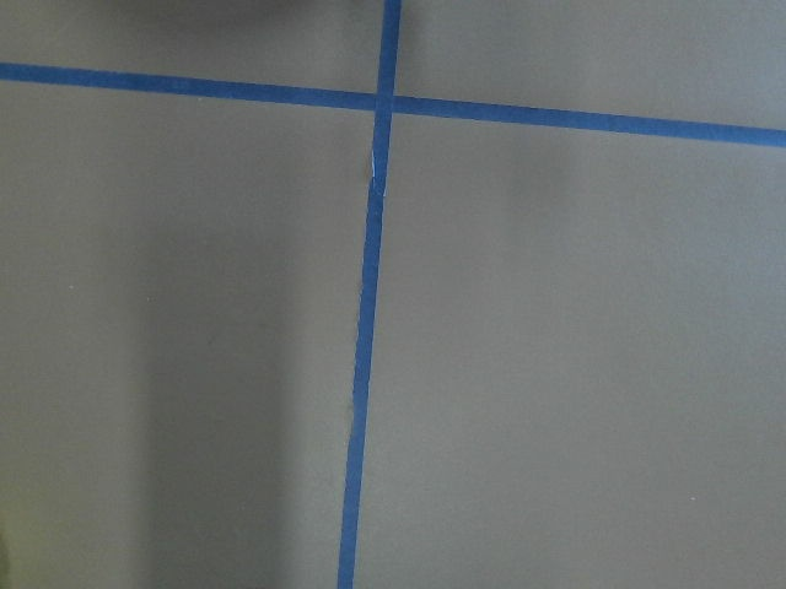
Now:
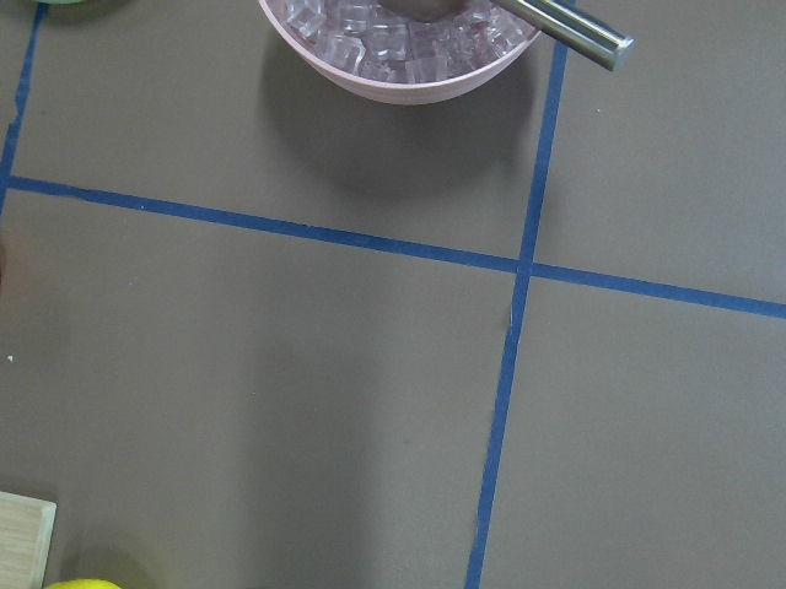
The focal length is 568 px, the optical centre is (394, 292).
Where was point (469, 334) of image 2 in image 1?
[325, 191]
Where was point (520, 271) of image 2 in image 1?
[379, 108]
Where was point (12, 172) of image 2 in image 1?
out of view
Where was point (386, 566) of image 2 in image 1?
[254, 467]
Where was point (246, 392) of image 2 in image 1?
[62, 286]
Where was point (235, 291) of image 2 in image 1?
[30, 164]
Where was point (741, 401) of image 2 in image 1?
[645, 241]
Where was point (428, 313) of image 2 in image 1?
[272, 170]
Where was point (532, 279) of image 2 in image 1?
[394, 116]
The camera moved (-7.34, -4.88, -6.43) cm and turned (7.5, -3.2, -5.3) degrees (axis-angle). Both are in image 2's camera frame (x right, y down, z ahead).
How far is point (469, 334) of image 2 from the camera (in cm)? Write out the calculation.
In image 1: (325, 191)
Lens distortion: small
Without the rotation = (325, 191) rotated by (-7.5, 3.2, 5.3) degrees = (364, 262)
Parallax in x = 364 - 469 = -105 px
Pixels from centre = 364 - 394 = -30 px
Depth = (focal length * move right - pixels from centre * move ahead) / parallax = (568 * (-7.34) - (-30) * (-6.43)) / (-105) = (-4169.12 - 192.9) / (-105) = -4362.02 / (-105) = 41.5 cm
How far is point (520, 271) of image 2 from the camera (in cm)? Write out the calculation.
In image 1: (379, 108)
Lens distortion: small
Without the rotation = (379, 108) rotated by (-7.5, 3.2, 5.3) degrees = (424, 188)
Parallax in x = 424 - 520 = -96 px
Pixels from centre = 424 - 394 = 30 px
Depth = (focal length * move right - pixels from centre * move ahead) / parallax = (568 * (-7.34) - 30 * (-6.43)) / (-96) = (-4169.12 - (-192.9)) / (-96) = -3976.22 / (-96) = 41.4 cm
